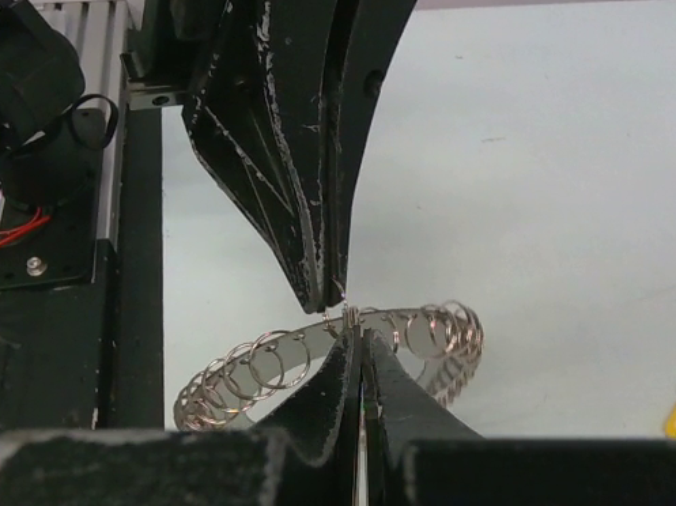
<question>From the camera, how far is point x=238, y=72 (cm)?</question>
<answer>17.3</answer>
<question>From the camera, how far is point x=616, y=392 (cm)?</question>
<answer>35.9</answer>
<question>From the camera, how far is point x=344, y=40 (cm)?</question>
<answer>15.3</answer>
<question>From the camera, how far is point x=302, y=38 (cm)?</question>
<answer>14.5</answer>
